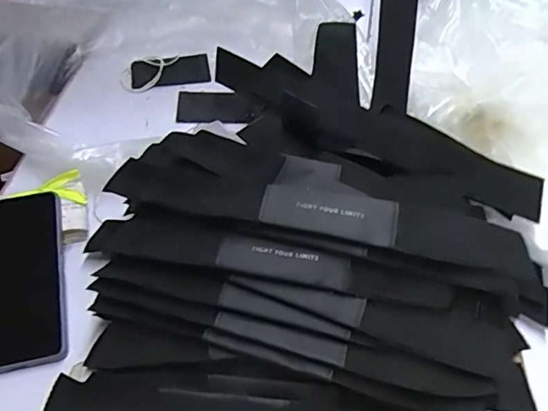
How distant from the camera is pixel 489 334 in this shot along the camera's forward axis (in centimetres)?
37.4

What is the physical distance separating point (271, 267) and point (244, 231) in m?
0.035

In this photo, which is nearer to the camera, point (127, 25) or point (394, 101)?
point (394, 101)

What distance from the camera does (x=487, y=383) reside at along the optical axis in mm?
356

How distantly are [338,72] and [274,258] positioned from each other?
26.0 cm

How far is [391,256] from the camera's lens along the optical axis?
37.8cm

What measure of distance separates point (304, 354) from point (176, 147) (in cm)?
22.7

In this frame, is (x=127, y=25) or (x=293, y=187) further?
(x=127, y=25)

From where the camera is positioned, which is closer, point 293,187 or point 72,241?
point 293,187

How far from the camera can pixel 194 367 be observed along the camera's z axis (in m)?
0.391

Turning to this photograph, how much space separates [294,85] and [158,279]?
275 millimetres

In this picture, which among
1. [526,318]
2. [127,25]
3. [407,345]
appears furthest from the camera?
[127,25]

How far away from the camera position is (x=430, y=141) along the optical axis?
51.0 centimetres

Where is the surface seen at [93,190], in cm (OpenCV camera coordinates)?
(-19.0, -1.6, 51.6)

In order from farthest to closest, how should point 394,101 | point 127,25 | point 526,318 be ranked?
point 127,25
point 394,101
point 526,318

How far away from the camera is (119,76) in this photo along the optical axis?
627 mm

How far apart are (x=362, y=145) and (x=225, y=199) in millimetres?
180

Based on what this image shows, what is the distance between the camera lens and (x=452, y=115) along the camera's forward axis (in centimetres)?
50.1

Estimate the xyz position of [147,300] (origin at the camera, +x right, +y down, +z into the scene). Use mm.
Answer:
(-103, 77, 400)

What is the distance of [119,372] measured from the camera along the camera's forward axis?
0.390 meters

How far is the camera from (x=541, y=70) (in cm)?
46.4

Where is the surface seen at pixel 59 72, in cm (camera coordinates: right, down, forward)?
(-28.2, -17.4, 64.3)

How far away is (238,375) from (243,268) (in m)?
0.085
